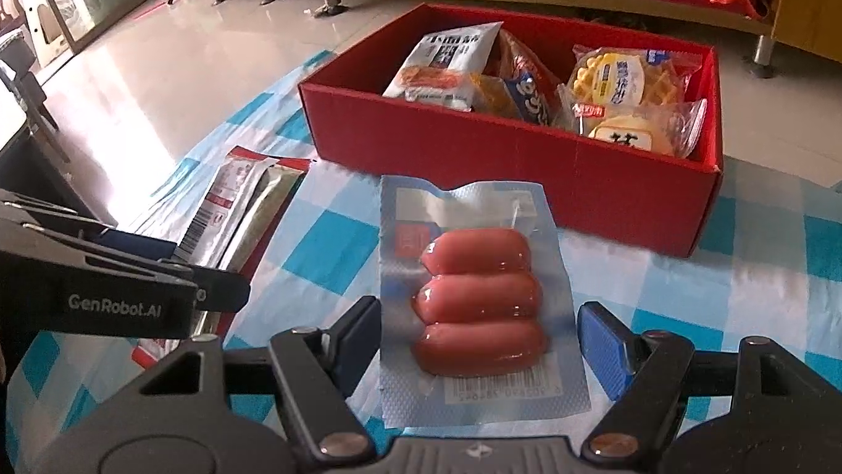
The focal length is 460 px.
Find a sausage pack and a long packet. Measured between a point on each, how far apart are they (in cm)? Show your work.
Sausage pack: at (478, 304), depth ≈ 13.4 cm
Long packet: at (240, 199), depth ≈ 20.6 cm
Gap across the image ≈ 12.2 cm
Depth gap = 20.6 - 13.4 = 7.2 cm
Distance = √(gap across the image² + depth gap²) = √(12.2² + 7.2²) = 14.2 cm
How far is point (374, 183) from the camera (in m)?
0.333
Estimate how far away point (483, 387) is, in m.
0.128
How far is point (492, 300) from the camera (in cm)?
13.5
